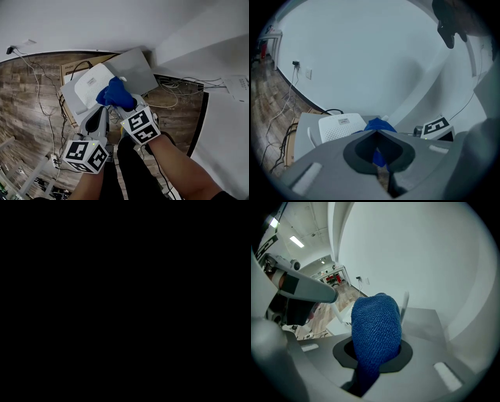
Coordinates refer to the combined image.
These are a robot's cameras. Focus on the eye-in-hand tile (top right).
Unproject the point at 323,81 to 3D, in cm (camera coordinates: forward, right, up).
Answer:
(35.1, -40.8, 14.5)

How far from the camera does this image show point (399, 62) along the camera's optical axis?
307mm

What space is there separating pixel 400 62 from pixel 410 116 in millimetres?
346

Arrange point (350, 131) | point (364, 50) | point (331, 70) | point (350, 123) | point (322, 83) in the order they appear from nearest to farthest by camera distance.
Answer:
point (350, 131), point (350, 123), point (364, 50), point (331, 70), point (322, 83)

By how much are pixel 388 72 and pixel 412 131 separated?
503mm

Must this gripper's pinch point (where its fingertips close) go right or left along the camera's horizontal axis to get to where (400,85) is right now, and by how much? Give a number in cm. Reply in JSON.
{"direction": "right", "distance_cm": 15.9}

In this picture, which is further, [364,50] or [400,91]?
[400,91]

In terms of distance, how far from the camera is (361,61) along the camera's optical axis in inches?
12.09

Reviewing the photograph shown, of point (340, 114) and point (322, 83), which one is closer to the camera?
point (340, 114)

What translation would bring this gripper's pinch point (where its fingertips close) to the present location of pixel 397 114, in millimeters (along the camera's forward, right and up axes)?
(318, 152, -57)

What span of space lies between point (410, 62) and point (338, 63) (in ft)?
1.51

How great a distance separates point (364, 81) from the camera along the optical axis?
1.196 ft

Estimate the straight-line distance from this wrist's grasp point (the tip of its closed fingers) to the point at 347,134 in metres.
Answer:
0.13

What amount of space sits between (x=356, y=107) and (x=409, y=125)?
1.425ft

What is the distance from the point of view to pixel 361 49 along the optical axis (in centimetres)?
27.4

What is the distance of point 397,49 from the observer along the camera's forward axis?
0.892 feet

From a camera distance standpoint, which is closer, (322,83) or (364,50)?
(364,50)

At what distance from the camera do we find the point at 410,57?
0.949 feet

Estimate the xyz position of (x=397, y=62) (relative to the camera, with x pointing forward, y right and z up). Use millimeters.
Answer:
(308, 127, 232)

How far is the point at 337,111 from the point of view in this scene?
475 mm

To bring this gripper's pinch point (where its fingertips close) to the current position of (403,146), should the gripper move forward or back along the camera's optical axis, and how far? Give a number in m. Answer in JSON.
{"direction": "back", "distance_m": 0.058}

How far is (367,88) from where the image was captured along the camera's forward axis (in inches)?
15.17

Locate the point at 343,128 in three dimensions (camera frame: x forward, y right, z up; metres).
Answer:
(0.175, -0.112, -0.098)

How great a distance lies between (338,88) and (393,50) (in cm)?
43.7

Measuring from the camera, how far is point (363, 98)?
42.1 centimetres

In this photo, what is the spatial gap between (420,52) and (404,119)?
461 millimetres

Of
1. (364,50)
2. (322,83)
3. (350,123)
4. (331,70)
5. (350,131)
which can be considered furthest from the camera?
(322,83)
